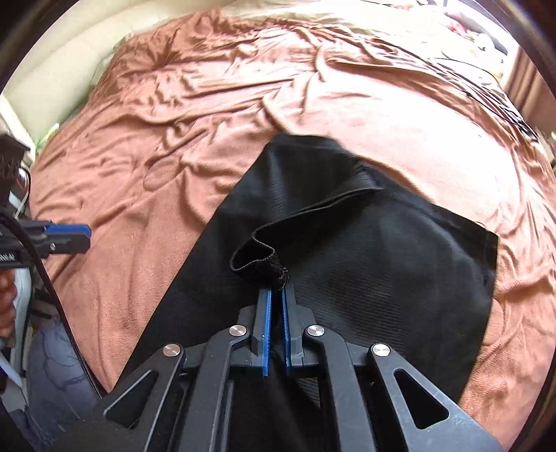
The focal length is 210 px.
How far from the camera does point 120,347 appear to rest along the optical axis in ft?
0.415

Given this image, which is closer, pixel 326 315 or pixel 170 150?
pixel 326 315

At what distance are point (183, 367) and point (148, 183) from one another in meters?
0.186

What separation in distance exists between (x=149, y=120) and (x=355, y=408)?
0.363 meters

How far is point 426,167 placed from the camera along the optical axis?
0.186 m

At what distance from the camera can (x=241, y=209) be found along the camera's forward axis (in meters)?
0.148

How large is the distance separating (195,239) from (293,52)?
0.448 m

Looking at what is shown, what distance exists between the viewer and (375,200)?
13.9 centimetres

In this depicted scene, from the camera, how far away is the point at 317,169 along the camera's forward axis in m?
0.151

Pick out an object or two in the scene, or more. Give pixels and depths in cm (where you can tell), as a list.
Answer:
- pale padded headboard [58, 80]
- rumpled rust-brown blanket [215, 115]: 23.4 cm

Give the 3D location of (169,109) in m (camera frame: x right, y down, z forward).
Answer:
(-0.161, -0.189, 0.263)

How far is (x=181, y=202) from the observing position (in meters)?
0.170

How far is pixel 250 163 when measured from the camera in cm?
18.6

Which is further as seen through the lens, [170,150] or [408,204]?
[170,150]

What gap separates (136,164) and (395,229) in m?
0.267

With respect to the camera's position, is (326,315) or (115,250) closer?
(326,315)

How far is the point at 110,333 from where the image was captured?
0.130m

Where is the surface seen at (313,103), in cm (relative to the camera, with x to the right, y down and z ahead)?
(4.7, -16.6, 23.8)
